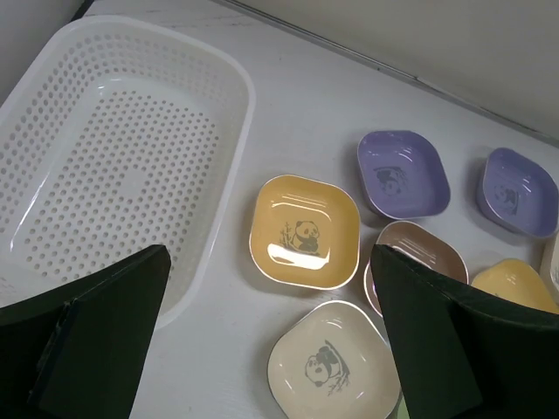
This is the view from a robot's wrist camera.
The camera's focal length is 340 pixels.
Is the orange-yellow plate at pixel <306, 223> narrow enough to fit in a gripper that opens to 30 centimeters? Return a boolean.
=> true
quick one: in the image, would the orange-yellow plate at pixel <306, 223> go down or up to get to the cream plate at pixel <330, 367>?
=> down
